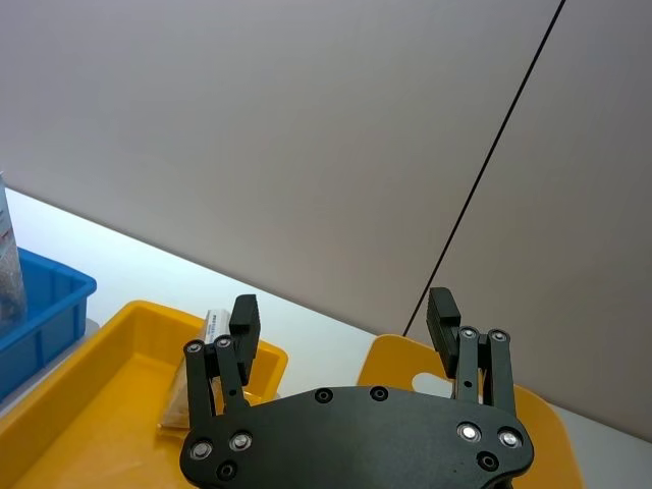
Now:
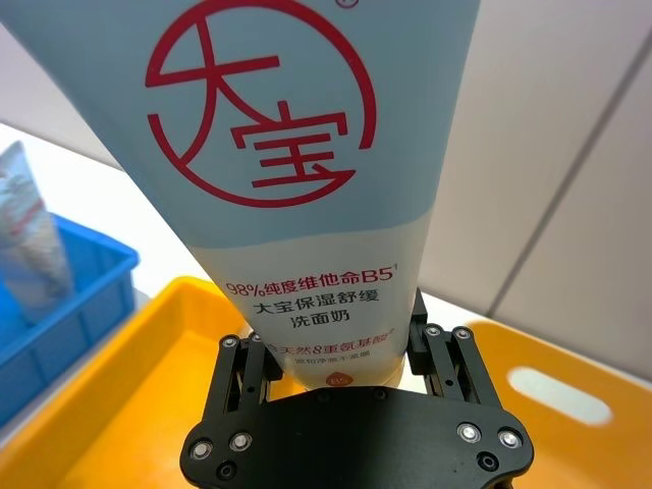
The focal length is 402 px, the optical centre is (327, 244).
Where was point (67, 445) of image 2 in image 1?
[22, 453]
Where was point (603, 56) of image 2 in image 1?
[473, 141]
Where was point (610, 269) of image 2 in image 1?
[492, 301]
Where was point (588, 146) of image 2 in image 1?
[468, 205]
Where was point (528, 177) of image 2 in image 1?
[427, 227]
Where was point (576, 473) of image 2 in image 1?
hidden
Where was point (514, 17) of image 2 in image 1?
[412, 109]
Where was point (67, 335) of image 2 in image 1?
[23, 354]
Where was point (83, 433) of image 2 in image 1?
[36, 442]
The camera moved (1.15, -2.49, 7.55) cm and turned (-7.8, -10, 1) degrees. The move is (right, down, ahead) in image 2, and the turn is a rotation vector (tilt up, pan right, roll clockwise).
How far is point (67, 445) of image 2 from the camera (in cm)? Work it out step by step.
In image 1: (22, 453)
Lens distortion: small
With the camera's turn undone = (22, 453) rotated by (7.8, 10, -1) degrees = (136, 375)
Shift in y = 375 - 445 = -70 px
Pixels from centre = 375 - 244 = 131 px
Depth = (focal length * move down - pixels from centre * move ahead) / shift = (402 * (-2.49) - 131 * 7.55) / (-70) = (-1000.98 - 989.05) / (-70) = -1990.03 / (-70) = 28.4 cm
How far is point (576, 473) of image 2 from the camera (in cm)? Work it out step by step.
In image 1: hidden, so can't triangulate
Estimated depth ~ 35.8 cm
